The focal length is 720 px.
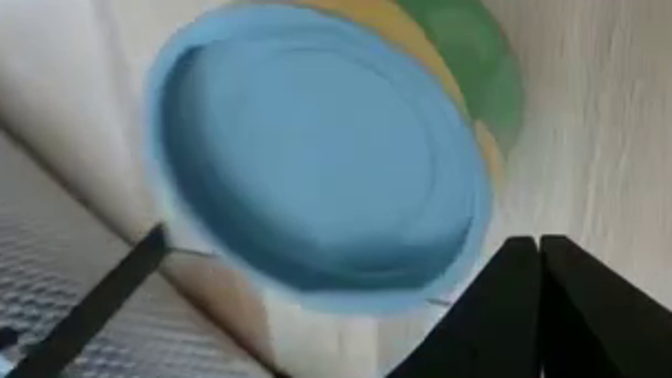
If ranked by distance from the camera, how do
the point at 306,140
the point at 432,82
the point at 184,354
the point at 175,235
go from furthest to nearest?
the point at 184,354
the point at 175,235
the point at 306,140
the point at 432,82

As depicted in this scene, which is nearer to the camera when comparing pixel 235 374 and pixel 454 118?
pixel 454 118

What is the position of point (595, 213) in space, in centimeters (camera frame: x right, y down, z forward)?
(5.6, 0.5, 14.9)

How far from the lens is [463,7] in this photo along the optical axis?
0.425ft

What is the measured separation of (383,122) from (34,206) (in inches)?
6.98

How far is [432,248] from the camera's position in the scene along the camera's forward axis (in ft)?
0.434

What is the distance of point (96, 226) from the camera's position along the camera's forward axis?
275 mm

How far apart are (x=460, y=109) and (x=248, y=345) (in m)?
0.204

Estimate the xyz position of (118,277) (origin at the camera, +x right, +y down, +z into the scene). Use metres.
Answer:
(-0.053, 0.022, 0.192)

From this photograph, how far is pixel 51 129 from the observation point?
0.265m

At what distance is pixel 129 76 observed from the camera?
23.8 centimetres

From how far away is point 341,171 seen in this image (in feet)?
0.438

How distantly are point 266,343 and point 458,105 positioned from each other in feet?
0.649

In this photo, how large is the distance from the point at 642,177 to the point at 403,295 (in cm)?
5.5

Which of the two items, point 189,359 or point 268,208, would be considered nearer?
point 268,208

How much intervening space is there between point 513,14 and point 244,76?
0.169 ft

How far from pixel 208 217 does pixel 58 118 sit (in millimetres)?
135

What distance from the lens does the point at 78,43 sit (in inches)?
9.37

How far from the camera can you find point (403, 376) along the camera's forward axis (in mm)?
66

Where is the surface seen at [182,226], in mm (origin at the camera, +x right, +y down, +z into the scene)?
(-39, 10, 201)

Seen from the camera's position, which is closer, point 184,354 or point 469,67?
point 469,67

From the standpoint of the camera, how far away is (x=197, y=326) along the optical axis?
0.933 ft

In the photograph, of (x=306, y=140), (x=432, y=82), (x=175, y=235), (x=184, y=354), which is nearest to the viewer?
(x=432, y=82)
